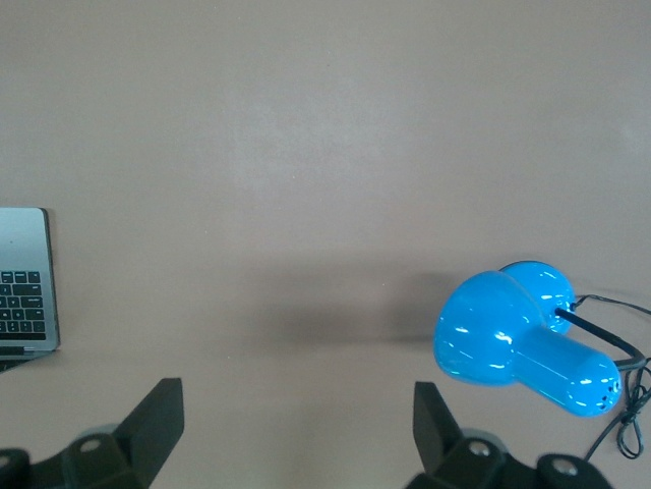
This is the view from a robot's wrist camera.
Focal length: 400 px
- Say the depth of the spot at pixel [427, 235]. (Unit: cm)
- about 57.0 centimeters
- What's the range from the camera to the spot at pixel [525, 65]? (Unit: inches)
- about 21.2 inches
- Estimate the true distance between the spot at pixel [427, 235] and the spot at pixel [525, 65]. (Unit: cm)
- about 26.8 centimeters
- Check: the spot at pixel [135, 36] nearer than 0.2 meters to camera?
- no
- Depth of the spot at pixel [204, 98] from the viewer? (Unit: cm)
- about 54.0 centimeters
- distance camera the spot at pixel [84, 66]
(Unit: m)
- about 0.533 meters
